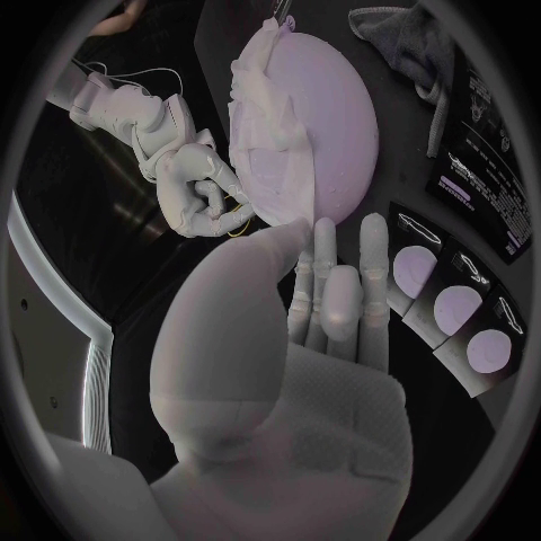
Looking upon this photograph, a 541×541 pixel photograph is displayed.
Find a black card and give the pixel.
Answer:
(453, 308)

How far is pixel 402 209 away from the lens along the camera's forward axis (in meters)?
0.158

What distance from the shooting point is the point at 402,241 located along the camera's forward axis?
7.01 inches

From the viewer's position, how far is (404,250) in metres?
0.179

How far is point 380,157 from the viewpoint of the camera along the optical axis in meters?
0.151
